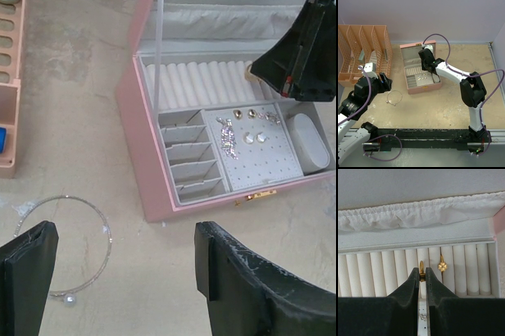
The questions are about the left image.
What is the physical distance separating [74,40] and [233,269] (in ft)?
1.365

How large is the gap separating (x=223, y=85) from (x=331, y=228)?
10.58 inches

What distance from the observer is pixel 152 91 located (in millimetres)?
380

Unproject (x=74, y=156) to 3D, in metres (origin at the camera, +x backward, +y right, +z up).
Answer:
(-0.399, -0.107, 0.014)

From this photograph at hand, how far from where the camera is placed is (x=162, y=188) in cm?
35.6

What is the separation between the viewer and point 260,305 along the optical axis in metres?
0.076

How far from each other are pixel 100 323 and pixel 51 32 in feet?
1.137

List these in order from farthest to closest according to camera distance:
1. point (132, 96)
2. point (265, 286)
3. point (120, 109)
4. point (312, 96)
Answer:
1. point (120, 109)
2. point (132, 96)
3. point (312, 96)
4. point (265, 286)

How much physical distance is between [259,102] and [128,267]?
0.247m

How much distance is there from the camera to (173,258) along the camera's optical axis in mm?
411

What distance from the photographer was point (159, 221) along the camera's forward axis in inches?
16.41

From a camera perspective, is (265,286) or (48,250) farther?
(48,250)

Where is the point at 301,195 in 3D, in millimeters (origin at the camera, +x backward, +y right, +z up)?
(-514, 189, -39)

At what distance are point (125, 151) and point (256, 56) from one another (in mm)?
206

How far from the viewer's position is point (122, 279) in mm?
381

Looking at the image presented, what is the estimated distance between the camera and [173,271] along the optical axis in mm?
406

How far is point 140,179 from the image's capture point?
406 mm

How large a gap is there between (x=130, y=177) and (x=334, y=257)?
314mm

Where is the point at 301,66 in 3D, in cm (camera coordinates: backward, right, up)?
(-32.3, 11.9, 9.1)

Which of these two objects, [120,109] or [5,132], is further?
[120,109]

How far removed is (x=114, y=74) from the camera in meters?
0.449

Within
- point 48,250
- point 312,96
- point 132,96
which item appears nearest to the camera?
point 48,250
